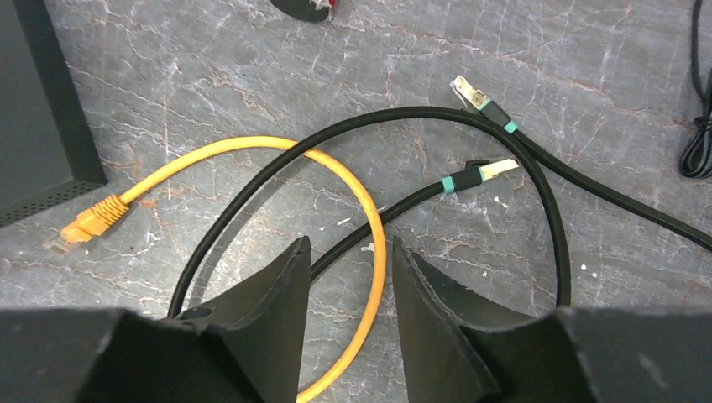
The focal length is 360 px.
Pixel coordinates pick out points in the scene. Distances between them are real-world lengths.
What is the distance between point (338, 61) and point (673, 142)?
0.198 meters

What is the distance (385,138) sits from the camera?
8.27 inches

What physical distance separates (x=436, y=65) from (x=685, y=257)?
6.95 inches

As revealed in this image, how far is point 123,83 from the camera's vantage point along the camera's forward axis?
21.7 cm

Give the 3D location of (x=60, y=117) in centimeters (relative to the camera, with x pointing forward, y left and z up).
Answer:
(19.4, 15.9, 4.6)

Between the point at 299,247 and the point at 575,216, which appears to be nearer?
the point at 299,247

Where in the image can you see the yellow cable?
(253, 139)

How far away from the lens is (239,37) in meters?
0.217

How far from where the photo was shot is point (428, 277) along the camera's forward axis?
0.099 meters

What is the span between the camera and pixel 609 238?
20.2 cm

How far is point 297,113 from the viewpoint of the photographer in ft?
0.698

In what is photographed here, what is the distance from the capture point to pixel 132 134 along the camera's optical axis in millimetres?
215

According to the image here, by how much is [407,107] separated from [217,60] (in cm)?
11.7

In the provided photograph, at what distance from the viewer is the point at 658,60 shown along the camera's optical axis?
209mm

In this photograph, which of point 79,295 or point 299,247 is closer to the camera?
point 299,247

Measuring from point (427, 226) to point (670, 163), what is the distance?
14.3 centimetres

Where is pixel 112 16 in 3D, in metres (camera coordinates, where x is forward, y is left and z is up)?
(0.221, 0.149, 0.115)

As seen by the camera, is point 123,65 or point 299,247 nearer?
point 299,247
